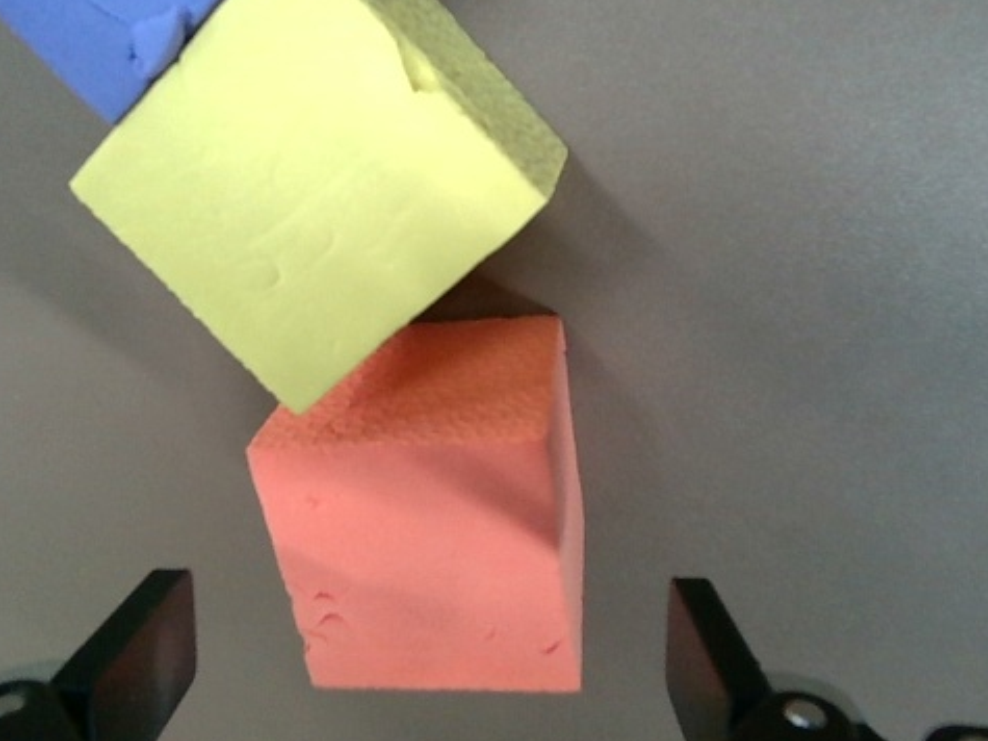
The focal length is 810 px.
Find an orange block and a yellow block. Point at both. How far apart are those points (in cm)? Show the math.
Orange block: at (419, 496), depth ≈ 15.2 cm
Yellow block: at (331, 157), depth ≈ 13.1 cm
Offset in the image plane ≈ 6.1 cm
Depth offset = 15.2 - 13.1 = 2.1 cm
Total distance = √(offset in the image plane² + depth offset²) = √(6.1² + 2.1²) = 6.5 cm
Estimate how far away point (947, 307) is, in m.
0.185
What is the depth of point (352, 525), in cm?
15.7
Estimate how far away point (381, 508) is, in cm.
15.5
